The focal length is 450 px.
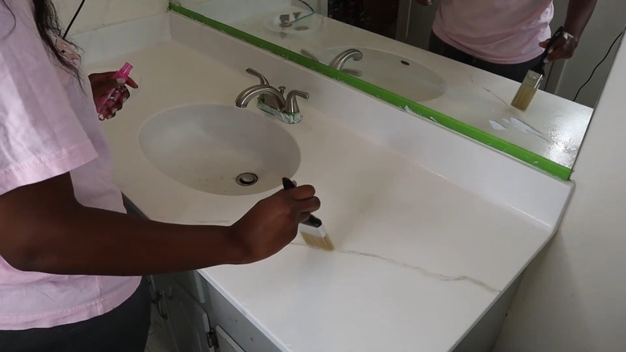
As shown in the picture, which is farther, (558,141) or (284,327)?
(558,141)

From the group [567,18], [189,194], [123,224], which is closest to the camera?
[123,224]

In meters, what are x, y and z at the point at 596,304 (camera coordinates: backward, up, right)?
(-0.80, -0.23, 0.50)

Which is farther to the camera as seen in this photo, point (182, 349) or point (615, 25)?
point (182, 349)

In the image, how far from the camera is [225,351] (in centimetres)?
95

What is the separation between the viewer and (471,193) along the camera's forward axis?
0.91 metres

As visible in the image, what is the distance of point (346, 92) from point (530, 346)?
686 mm

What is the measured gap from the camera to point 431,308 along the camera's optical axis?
69 cm

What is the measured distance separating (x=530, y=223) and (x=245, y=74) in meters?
0.87

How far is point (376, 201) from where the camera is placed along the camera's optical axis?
2.92 feet

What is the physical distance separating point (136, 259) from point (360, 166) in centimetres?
58

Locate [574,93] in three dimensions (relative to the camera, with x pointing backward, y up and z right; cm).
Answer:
(-75, 14, 43)

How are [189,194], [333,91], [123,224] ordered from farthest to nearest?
[333,91], [189,194], [123,224]

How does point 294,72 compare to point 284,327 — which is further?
point 294,72

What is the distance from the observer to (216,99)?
125cm

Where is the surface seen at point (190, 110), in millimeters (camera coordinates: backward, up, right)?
(-1246, 180, -337)

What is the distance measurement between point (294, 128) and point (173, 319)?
575 millimetres

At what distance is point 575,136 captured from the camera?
767 millimetres

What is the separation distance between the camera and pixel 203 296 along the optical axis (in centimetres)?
90

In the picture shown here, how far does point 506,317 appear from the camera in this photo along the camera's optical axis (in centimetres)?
98

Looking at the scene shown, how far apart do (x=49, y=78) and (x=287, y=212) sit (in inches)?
12.4

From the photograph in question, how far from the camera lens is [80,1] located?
131cm

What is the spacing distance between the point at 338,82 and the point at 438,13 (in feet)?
0.90
